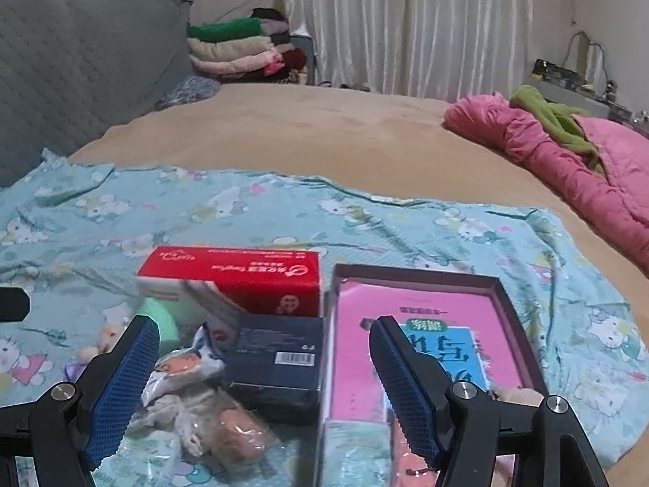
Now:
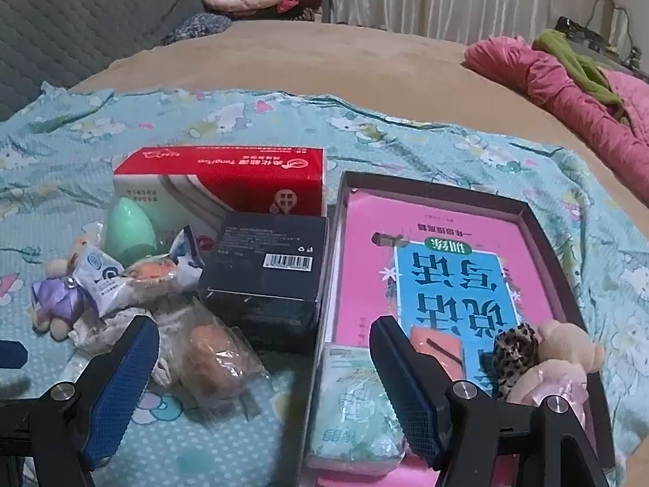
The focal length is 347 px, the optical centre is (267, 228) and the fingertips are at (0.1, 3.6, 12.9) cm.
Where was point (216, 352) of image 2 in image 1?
[242, 431]
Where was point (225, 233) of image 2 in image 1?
[241, 334]
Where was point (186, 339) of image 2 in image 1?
[216, 422]
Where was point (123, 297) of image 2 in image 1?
[160, 388]
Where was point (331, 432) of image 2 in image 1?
[334, 485]
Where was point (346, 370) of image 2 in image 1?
[342, 439]
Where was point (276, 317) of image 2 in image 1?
[285, 400]
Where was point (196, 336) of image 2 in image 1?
[225, 419]
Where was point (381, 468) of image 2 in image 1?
out of view
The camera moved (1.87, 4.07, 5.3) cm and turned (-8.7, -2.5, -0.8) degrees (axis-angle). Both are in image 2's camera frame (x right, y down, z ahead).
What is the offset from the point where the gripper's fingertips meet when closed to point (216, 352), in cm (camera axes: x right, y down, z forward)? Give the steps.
Match in image 1: (242, 431)
Lens distortion: noticeable, but triangulation still works here
Without the rotation = (242, 431) rotated by (8.7, 2.5, 0.8) degrees = (256, 365)
Shift in x = 256 − 216 = 40 px
Pixels from centre = 256 − 267 = -11 px
Depth = (focal length × move right − pixels from centre × move ahead) / shift = (347 × 1.87 − (-11) × 5.3) / 40 = (648.89 − (-58.3)) / 40 = 707.19 / 40 = 17.7 cm
Right of the camera ≈ -2.8 cm
Down from the camera ≈ 6.7 cm
From the fingertips = (right, down, depth) − fingertips = (-2.8, 6.7, 17.7) − (0.1, 3.6, 12.9) = (-2.9, 3.1, 4.8) cm
Between the fingers? no
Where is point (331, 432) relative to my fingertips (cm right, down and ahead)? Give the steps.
Match in image 1: (334, 485)
Lens distortion: too large to triangulate
Depth ≈ 15.3 cm
Right of the camera ≈ 3.3 cm
Down from the camera ≈ 10.4 cm
From the fingertips = (right, down, depth) − fingertips = (3.3, 10.4, 15.3) − (0.1, 3.6, 12.9) = (3.2, 6.8, 2.4) cm
Between the fingers? no
